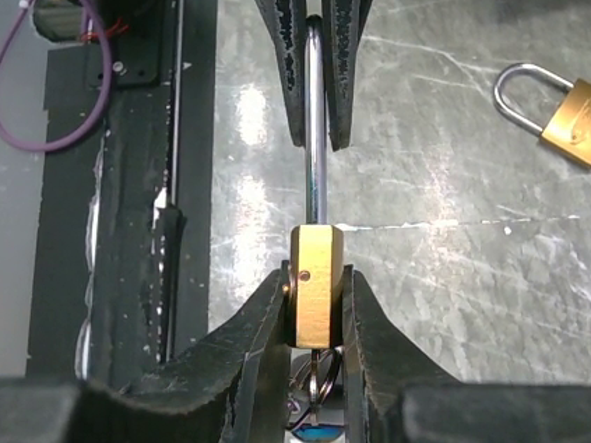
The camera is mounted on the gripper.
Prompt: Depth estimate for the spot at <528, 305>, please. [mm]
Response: 432 millimetres

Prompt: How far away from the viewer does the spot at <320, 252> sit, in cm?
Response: 12.2 centimetres

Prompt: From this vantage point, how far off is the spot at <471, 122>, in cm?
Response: 47.8 centimetres

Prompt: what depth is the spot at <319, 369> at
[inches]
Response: 4.9 inches

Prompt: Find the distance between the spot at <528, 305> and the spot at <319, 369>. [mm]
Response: 361 millimetres

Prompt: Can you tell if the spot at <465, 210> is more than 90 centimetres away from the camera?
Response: Nope

